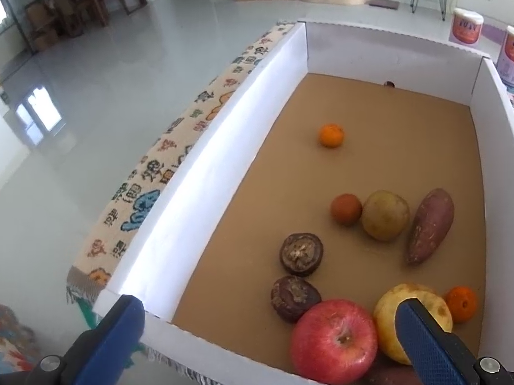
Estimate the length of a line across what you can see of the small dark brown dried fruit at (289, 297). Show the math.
Real span ~ 3.8 cm
Opposite edges: (275, 310), (308, 282)
Span in pixels = sqrt((308 - 275)**2 + (310 - 282)**2) = 43 px
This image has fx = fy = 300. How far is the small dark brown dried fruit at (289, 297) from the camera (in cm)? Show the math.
Depth = focal length * real span / span in pixels = 300 * 3.8 / 43 = 26.5 cm
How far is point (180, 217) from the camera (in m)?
0.251
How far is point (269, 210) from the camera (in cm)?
33.3
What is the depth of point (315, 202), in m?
0.331
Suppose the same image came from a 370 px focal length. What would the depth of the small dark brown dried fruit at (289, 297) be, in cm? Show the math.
Depth = focal length * real span / span in pixels = 370 * 3.8 / 43 = 32.7 cm
